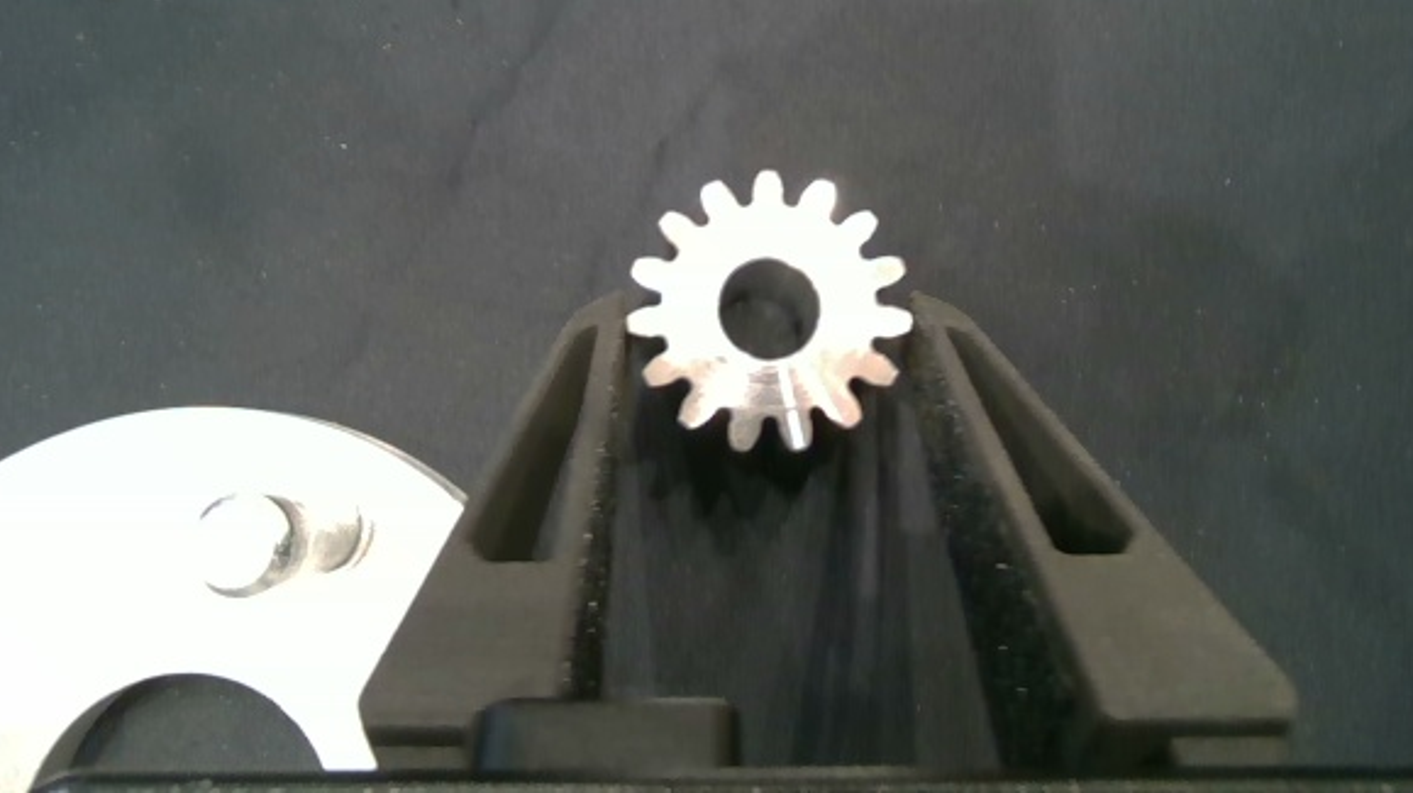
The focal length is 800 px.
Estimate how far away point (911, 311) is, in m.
0.117
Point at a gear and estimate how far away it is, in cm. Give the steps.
Position in the image: (760, 386)
Endpoints: (708, 226), (849, 425)
Size in the image = sqrt((849 - 708)**2 + (425 - 226)**2) = 244 px
True size ~ 3.5 cm
Distance = focal length * true size / size in the image = 800 * 3.5 / 244 = 11.5 cm
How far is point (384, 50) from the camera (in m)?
0.147
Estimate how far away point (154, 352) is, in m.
0.142
